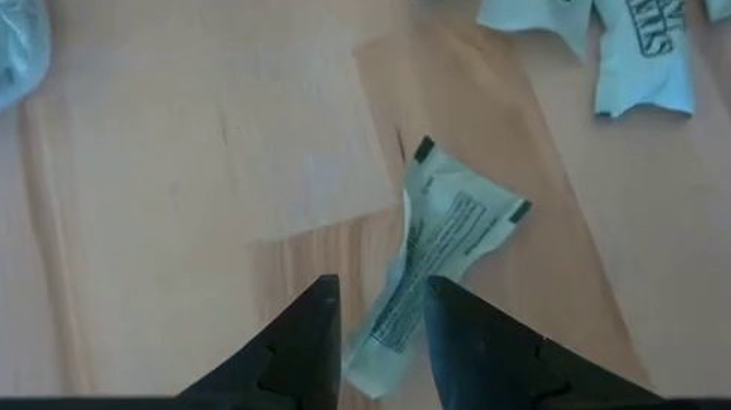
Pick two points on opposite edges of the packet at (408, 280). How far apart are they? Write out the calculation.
Real size ≈ 6.1 cm
Edges: (347, 378), (476, 174)
Apparent size = sqrt((476 - 347)^2 + (378 - 174)^2) = 241 px
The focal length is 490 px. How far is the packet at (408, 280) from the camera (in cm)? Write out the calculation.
Distance from the camera = focal length * real size / apparent size = 490 * 6.1 / 241 = 12.4 cm
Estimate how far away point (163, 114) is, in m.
0.141
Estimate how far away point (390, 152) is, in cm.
13.1
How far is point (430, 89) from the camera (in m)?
0.133
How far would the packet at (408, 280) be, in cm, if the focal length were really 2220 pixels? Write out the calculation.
Distance from the camera = focal length * real size / apparent size = 2220 * 6.1 / 241 = 56.2 cm
